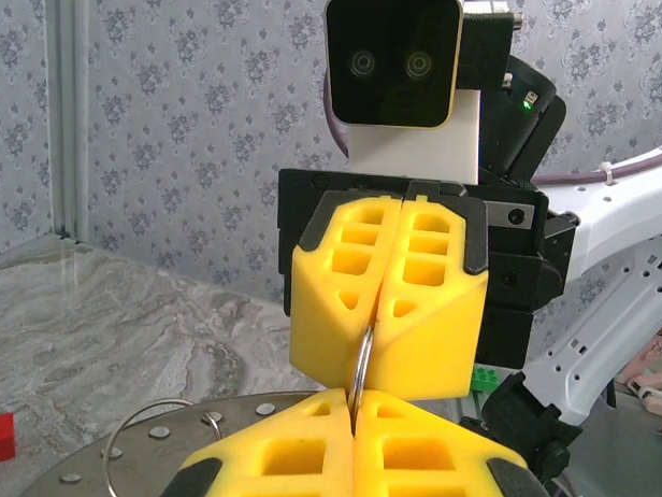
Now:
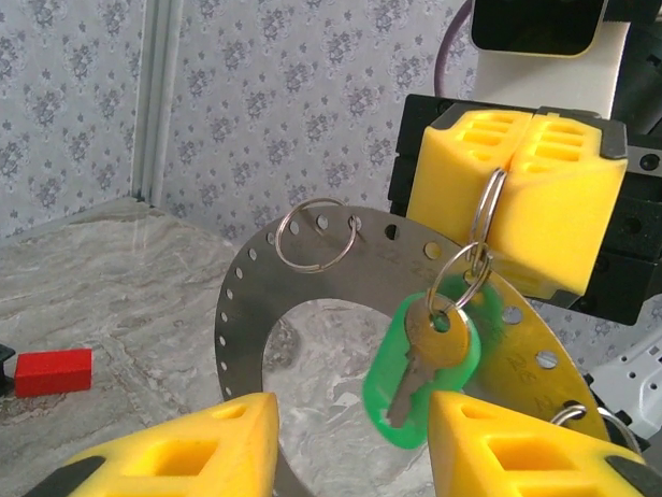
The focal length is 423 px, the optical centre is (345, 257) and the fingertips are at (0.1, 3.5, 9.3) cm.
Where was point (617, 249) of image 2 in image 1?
[500, 301]
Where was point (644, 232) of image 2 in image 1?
[519, 285]
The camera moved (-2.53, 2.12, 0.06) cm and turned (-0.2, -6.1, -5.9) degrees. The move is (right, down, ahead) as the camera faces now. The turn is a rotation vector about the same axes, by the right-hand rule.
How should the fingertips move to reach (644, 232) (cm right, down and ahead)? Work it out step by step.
Same point in image 1: (519, 285)
Lens distortion: small
Corrected for the turn = (519, 285) rotated by (0.2, 6.1, 5.9) degrees = (570, 306)
Parallax in x = 570 - 644 = -74 px
Pixels from centre = 570 - 345 = 225 px
Depth = (focal length × move right - pixels from centre × move ahead) / parallax = (423 × (-2.53) - 225 × 0.06) / (-74) = (-1070.19 - 13.5) / (-74) = -1083.69 / (-74) = 14.6 cm
Right of the camera = (x - centre x) × depth / focal length = (644 - 345) × 14.6 / 423 = 10.3 cm
Down from the camera = (y - centre y) × depth / focal length = (232 - 257) × 14.6 / 423 = -0.9 cm
From the fingertips = (right, down, depth) - fingertips = (10.3, -0.9, 14.6) - (0.1, 3.5, 9.3) = (10.2, -4.4, 5.3) cm
Would closing now pinch that exact spot? no
